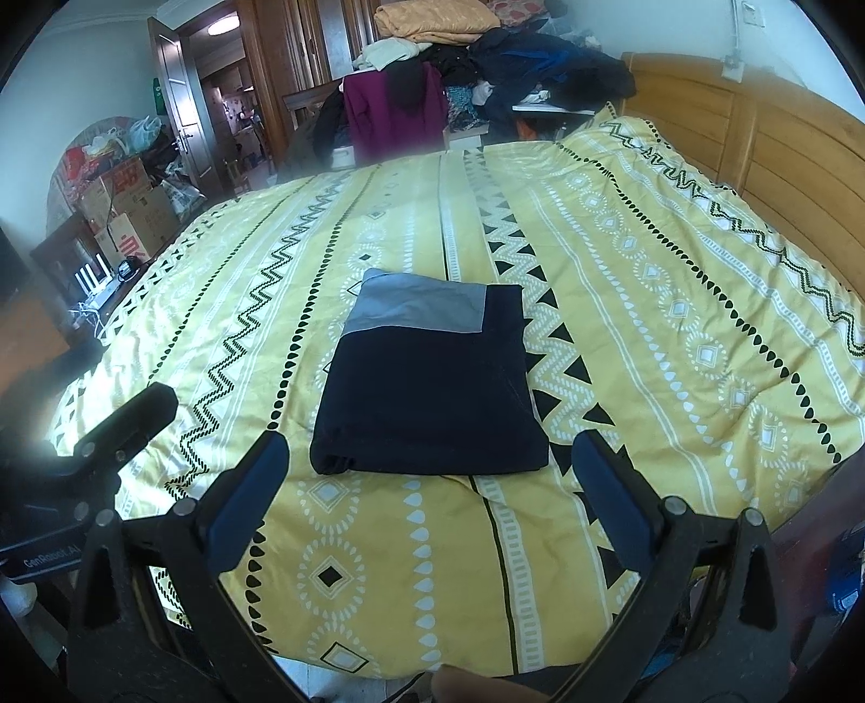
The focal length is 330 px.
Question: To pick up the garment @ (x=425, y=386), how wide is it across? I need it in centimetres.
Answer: 23.0 centimetres

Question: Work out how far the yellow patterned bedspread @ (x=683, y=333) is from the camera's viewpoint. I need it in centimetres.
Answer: 39.0 centimetres

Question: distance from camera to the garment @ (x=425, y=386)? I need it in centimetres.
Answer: 36.0 centimetres

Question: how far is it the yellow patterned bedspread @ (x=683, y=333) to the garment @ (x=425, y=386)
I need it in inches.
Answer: 15.4 inches

